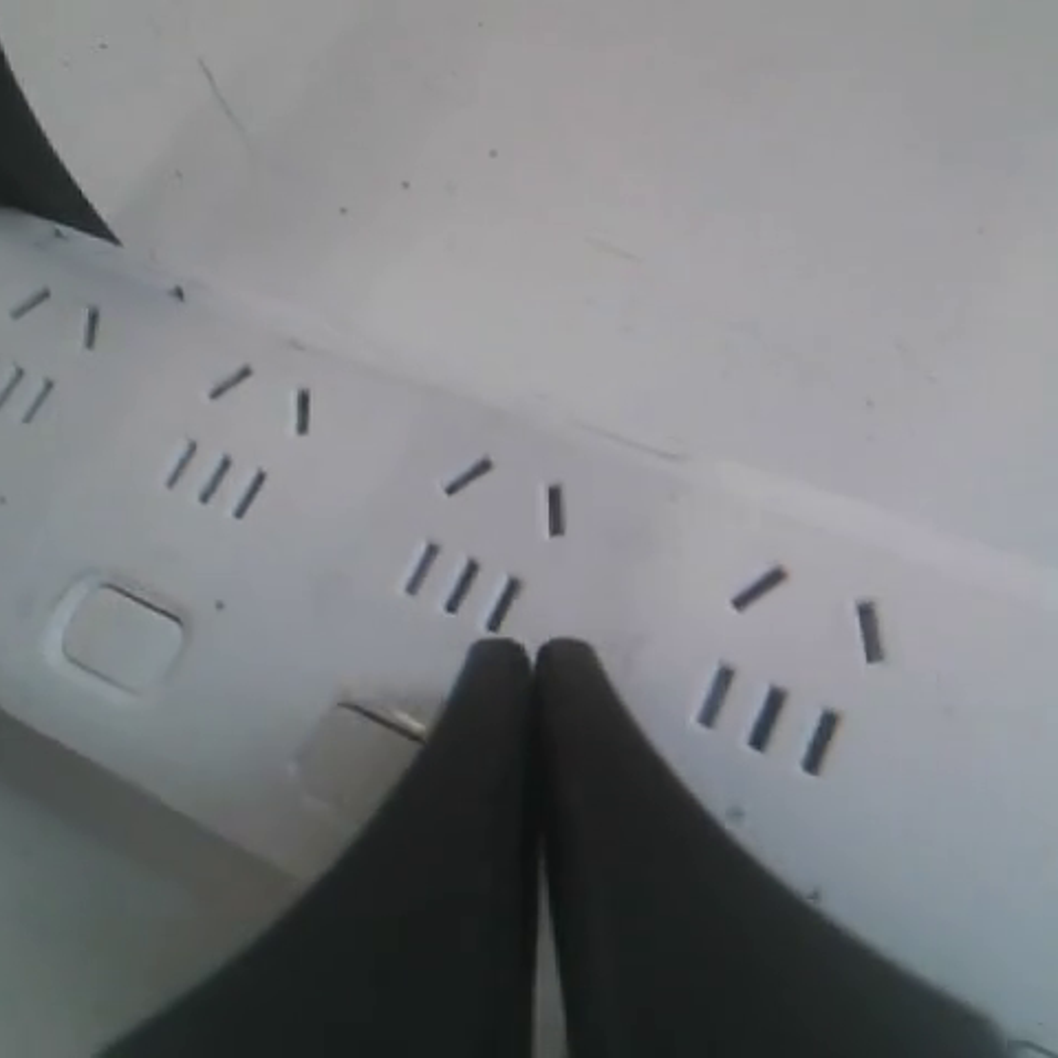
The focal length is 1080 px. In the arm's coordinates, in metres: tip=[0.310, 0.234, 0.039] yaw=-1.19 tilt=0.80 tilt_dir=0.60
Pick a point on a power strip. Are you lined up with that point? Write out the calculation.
Power strip: pixel (212, 549)
Going straight down, the gripper lands at: (553, 804)
Error right in the picture ≈ -0.036 m
Error up in the picture ≈ 0.025 m
Picture right, in the arm's axes = (cos(yaw), sin(yaw)) = (cos(-1.19), sin(-1.19)) = (0.372, -0.928)
Picture up, in the arm's axes = (-sin(yaw), cos(yaw)) = (0.928, 0.372)
Move = error right · picture right + error up · picture up = -0.036 · (0.372, -0.928) + 0.025 · (0.928, 0.372) = (0.010, 0.043) m
Goal = tip + move = (0.310, 0.234) + (0.010, 0.043) = (0.320, 0.277) m
Length of the move = √(0.010² + 0.043²) = 0.044 m
Lined up (within 0.02 m)? 0.044 ≥ 0.02, so no
